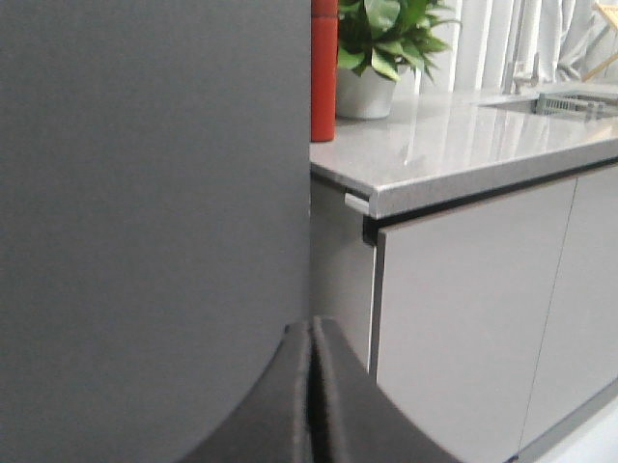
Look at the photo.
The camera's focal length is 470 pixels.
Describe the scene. A pale counter with plain light panels below it runs back toward a sink area. A leafy plant in a light pot and a red upright object are on the counter. A large dark grey panel fills the left side, and a dark pointed shape rises from the bottom edge.
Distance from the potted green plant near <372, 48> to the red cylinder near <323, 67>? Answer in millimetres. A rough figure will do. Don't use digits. two hundred fifteen millimetres
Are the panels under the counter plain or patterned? The panels under the counter are plain, with only thin seams between them.
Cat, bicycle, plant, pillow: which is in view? Plant
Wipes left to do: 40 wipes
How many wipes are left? 40 wipes
